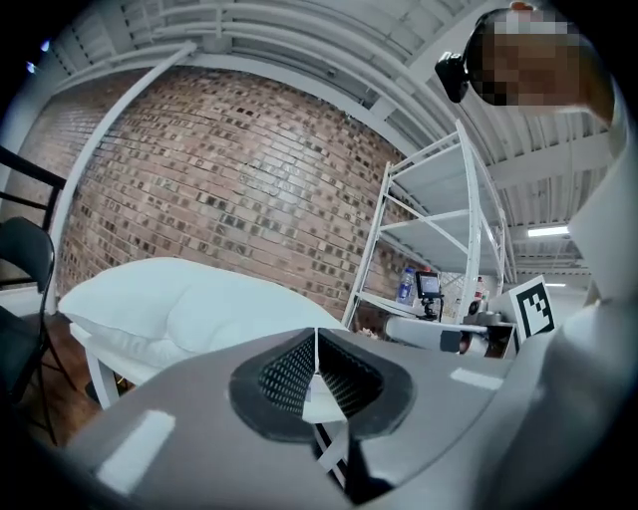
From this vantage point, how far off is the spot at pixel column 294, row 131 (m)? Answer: The depth is 0.840 m.
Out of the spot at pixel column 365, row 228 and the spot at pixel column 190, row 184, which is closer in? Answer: The spot at pixel column 190, row 184 is closer.
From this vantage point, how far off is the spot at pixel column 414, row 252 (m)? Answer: About 1.047 m from the camera.
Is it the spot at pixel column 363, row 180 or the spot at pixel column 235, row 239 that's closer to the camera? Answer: the spot at pixel column 235, row 239
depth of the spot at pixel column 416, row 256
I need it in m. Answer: Somewhere near 1.067 m.
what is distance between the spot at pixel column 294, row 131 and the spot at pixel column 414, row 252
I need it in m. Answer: Just about 1.227 m.
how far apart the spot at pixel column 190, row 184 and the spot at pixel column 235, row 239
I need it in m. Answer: 0.419 m
